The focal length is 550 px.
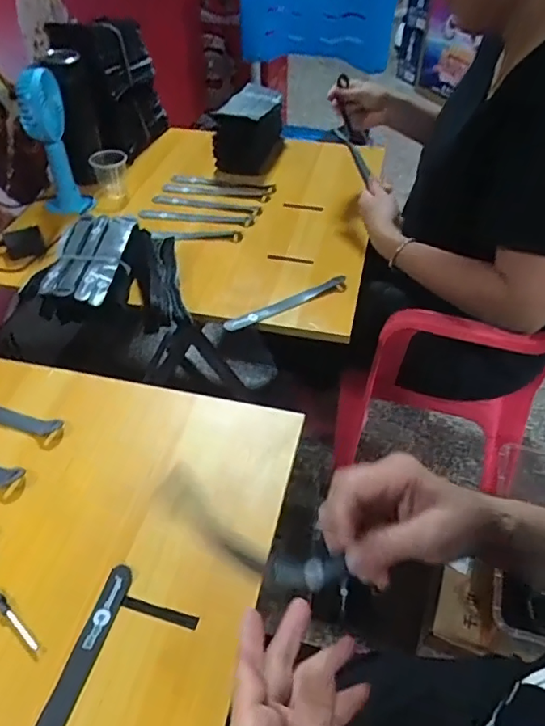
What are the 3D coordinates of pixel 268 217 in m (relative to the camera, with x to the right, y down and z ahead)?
(-0.006, -0.253, 0.947)

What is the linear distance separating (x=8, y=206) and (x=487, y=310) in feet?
2.64

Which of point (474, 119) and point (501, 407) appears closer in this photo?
point (474, 119)

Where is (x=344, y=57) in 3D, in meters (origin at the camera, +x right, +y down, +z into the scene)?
(0.217, -0.915, 1.636)

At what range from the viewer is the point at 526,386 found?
0.88 m

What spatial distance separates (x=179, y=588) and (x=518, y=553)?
268mm

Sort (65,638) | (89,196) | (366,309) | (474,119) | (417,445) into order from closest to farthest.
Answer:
(65,638), (474,119), (366,309), (89,196), (417,445)

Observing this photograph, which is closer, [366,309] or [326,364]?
[366,309]

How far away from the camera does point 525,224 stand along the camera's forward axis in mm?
1129

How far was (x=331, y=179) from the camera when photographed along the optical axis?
1.23 meters

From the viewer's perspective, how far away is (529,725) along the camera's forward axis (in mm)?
290

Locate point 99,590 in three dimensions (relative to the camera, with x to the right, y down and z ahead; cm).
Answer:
(-14.5, 19.0, 45.7)

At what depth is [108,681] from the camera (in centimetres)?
40.8

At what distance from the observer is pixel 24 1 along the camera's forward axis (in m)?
0.88

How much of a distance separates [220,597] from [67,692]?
128 mm

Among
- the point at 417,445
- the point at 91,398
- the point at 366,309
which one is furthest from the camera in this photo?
the point at 417,445

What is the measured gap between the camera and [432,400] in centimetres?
93.9

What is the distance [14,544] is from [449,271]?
1.891 ft

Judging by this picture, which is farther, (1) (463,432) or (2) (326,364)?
(1) (463,432)

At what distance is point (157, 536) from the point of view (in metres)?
0.48

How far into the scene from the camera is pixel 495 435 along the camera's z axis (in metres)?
0.98

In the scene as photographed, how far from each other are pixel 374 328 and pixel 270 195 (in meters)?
0.33

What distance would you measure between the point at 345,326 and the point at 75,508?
0.42 metres
